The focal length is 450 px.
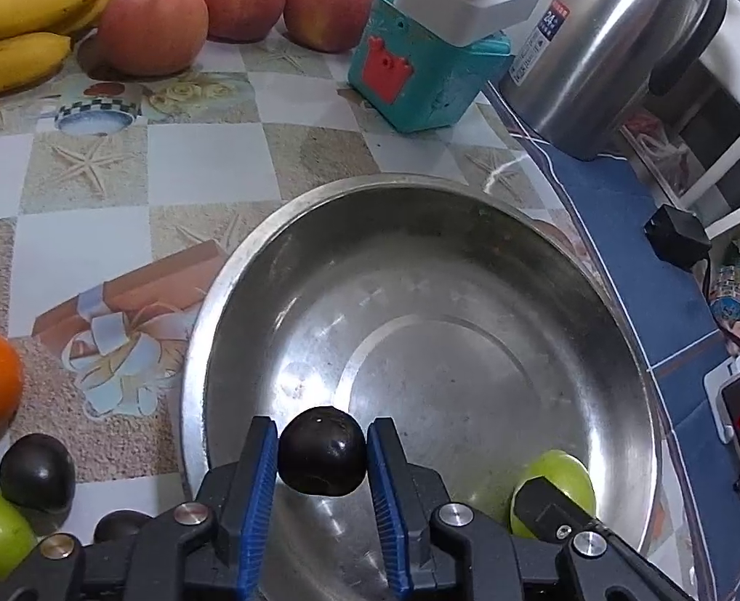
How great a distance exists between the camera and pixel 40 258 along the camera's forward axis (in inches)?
6.14

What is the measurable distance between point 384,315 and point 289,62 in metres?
0.213

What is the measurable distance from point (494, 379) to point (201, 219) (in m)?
0.164

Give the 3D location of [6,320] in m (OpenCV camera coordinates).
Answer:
(-0.148, 0.007, 0.139)

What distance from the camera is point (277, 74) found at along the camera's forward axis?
0.922 feet

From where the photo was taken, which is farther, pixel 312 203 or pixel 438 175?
pixel 438 175

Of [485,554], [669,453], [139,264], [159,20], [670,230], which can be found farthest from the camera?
[670,230]

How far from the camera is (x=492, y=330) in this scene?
23.3 cm

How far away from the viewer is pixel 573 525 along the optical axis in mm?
128

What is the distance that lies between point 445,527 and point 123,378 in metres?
0.133

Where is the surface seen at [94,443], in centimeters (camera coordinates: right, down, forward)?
(-10.0, 5.3, 13.5)

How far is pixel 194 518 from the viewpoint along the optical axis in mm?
72

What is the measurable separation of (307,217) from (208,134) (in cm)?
9.7

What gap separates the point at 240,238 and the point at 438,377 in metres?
0.114

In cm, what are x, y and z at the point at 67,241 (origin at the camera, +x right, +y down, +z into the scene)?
(-13.4, -2.8, 16.5)

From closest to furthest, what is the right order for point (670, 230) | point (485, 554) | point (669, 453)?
point (485, 554) → point (669, 453) → point (670, 230)

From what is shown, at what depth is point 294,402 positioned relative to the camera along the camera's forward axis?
0.173 meters

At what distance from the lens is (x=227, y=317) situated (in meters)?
0.149

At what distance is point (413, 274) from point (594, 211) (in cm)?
22.2

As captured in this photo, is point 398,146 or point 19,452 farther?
point 398,146

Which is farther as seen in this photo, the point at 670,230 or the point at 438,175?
the point at 670,230

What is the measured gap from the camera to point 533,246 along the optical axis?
239 millimetres

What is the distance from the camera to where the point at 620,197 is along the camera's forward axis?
394 millimetres
